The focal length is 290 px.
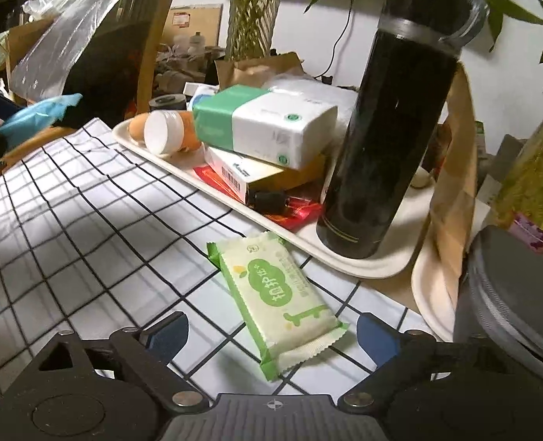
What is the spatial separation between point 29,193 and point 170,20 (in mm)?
1265

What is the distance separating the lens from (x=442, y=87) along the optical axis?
0.531ft

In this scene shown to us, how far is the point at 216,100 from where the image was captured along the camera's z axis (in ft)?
0.992

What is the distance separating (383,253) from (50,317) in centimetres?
29.2

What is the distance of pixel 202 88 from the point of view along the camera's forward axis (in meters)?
0.493

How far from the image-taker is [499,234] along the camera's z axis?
20.1cm

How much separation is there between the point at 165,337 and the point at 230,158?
0.744ft

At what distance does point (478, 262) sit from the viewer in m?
0.175

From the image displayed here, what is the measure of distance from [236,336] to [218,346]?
0.014m

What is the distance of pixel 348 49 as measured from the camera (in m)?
0.820

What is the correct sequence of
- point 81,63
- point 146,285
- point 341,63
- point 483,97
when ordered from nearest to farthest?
point 146,285 → point 81,63 → point 483,97 → point 341,63

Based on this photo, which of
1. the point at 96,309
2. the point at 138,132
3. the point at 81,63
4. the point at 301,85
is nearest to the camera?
the point at 96,309

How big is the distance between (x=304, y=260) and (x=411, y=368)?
0.184 meters

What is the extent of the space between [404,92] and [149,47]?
2.171 feet

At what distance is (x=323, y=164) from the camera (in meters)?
0.300

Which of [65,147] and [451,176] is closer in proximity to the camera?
[451,176]

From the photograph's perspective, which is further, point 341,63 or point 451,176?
point 341,63

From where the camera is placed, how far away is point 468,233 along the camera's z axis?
19.1cm

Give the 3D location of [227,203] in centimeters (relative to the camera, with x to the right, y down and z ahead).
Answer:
(-4.2, -1.6, 27.3)

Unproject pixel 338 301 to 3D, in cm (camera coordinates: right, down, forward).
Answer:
(5.2, 6.2, 21.7)

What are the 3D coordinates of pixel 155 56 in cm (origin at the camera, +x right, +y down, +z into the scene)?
(-29.0, -42.0, 61.3)

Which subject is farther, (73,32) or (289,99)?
(73,32)

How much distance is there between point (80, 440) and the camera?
3.3 centimetres
